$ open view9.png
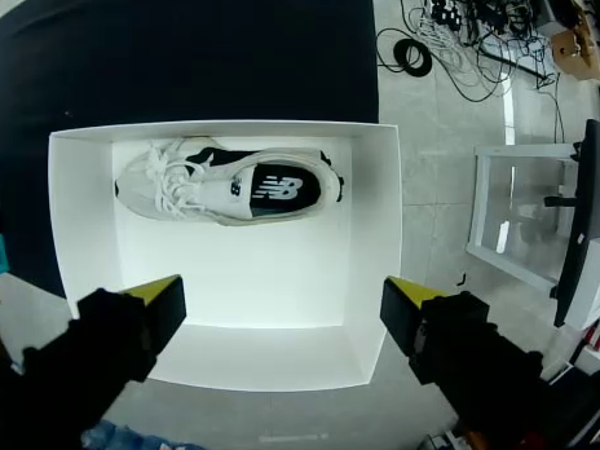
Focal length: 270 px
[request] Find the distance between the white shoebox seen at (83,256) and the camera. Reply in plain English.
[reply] That's 10.9 inches.
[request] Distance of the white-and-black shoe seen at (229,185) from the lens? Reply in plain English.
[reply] It's 10.4 inches away.
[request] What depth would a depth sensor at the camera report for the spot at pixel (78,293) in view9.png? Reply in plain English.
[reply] Close to 10.3 inches.
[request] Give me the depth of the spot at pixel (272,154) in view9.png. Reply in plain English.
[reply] The camera is 11.0 inches from the spot at pixel (272,154) in view9.png.
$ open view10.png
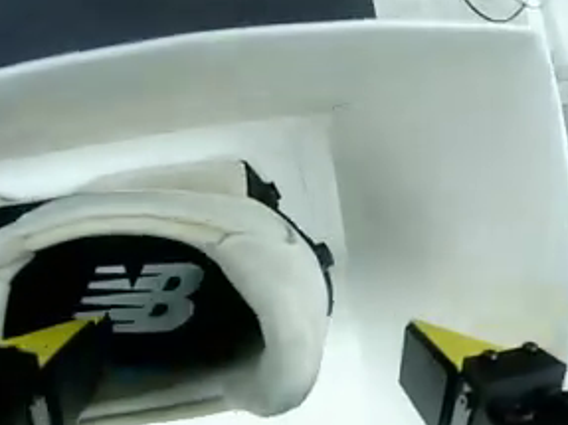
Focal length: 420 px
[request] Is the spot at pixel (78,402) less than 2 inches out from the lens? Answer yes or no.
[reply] No.
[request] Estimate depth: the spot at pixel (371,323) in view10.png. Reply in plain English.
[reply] It's 8.0 inches away.
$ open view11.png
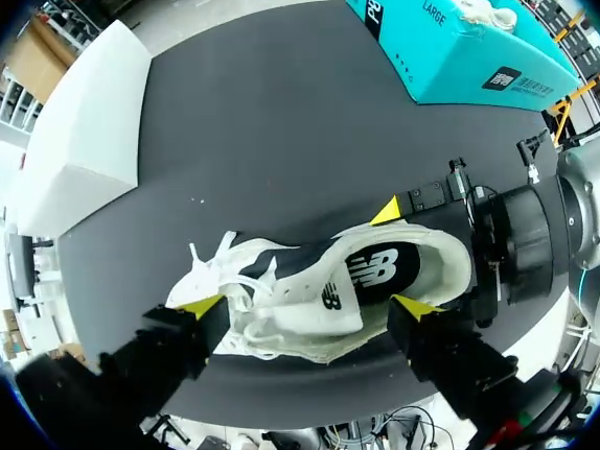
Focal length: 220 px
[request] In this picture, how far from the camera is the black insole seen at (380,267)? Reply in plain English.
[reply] About 7.3 inches from the camera.
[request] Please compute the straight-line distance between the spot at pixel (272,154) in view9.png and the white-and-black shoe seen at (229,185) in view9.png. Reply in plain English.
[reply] Looks like 2.2 inches.
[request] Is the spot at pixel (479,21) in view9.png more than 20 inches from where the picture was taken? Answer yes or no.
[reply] Yes.
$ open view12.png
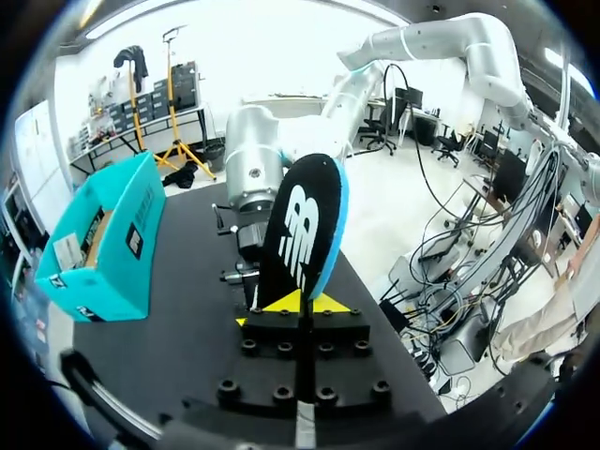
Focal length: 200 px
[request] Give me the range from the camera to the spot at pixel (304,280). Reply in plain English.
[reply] 4.3 inches, roughly.
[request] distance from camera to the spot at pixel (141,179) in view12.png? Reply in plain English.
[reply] Approximately 13.2 inches.
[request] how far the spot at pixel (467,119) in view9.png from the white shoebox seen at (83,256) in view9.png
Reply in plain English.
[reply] It's about 60.8 inches.
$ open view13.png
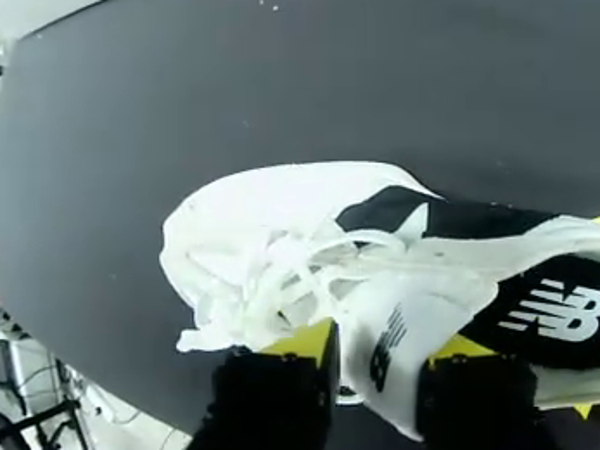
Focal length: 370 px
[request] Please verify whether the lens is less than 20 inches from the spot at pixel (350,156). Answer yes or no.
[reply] Yes.
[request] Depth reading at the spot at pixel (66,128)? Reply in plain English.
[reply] It's 12.6 inches away.
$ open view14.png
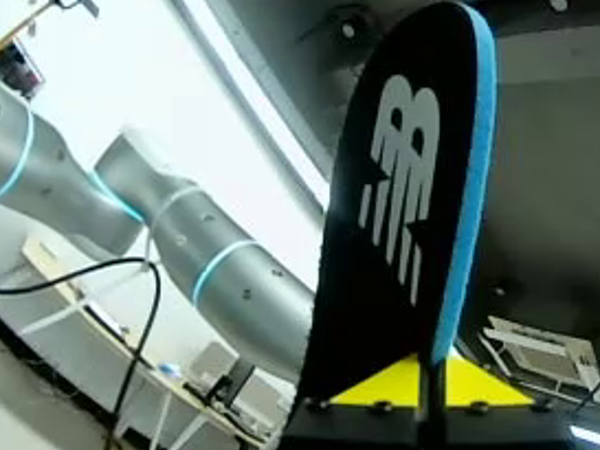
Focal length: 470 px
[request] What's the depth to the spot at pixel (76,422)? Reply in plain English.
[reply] Close to 105.0 inches.
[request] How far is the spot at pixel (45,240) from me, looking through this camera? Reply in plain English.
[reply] Somewhere near 105.7 inches.
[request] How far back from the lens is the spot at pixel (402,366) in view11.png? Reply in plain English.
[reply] It's about 8.4 inches away.
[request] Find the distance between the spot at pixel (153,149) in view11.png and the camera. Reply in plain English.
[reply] It's roughly 10.2 inches from the lens.
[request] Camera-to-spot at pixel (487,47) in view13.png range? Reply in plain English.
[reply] It's roughly 7.4 inches from the lens.
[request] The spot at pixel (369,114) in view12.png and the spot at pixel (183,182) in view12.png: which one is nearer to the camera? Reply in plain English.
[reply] the spot at pixel (183,182) in view12.png
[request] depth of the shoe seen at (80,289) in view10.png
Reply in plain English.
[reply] 6.0 inches.
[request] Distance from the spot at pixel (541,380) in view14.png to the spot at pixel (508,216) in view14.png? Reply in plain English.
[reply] The distance is about 66.7 inches.
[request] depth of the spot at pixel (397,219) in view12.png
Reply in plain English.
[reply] The spot at pixel (397,219) in view12.png sits about 67.1 inches away.
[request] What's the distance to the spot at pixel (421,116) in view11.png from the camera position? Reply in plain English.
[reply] Close to 9.0 inches.
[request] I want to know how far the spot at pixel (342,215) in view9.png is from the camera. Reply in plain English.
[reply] The camera is 15.1 inches from the spot at pixel (342,215) in view9.png.
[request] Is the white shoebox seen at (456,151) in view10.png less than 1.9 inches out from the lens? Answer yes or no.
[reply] No.
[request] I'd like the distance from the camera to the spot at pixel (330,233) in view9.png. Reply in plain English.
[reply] Close to 15.3 inches.
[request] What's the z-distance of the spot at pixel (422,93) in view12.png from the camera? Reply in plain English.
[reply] About 118.3 inches from the camera.
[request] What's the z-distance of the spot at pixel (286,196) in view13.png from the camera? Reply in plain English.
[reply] 7.3 inches from the camera.
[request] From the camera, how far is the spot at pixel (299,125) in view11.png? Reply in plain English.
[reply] I'd estimate 9.5 inches.
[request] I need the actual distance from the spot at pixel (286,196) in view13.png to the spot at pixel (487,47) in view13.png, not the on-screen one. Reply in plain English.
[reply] That's roughly 6.1 inches.
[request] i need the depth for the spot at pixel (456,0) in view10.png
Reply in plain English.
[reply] The camera is 41.6 inches from the spot at pixel (456,0) in view10.png.
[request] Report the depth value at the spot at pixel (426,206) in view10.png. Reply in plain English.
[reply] 5.4 inches from the camera.
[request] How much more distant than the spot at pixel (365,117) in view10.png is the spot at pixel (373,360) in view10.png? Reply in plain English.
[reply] The spot at pixel (373,360) in view10.png is 1.6 inches farther back.
